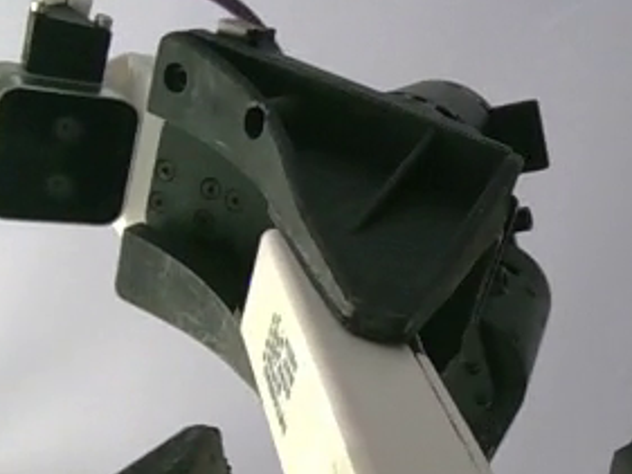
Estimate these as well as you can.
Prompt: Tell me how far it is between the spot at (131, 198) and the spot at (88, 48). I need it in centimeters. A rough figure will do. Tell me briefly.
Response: I'd say 5 centimeters.

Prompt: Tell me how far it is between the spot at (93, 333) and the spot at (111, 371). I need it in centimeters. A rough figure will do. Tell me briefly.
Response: I'd say 3 centimeters.

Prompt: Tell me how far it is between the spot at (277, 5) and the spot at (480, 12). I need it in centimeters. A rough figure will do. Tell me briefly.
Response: I'd say 15 centimeters.

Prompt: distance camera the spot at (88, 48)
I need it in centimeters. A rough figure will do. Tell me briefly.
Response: I'd estimate 30 centimeters.

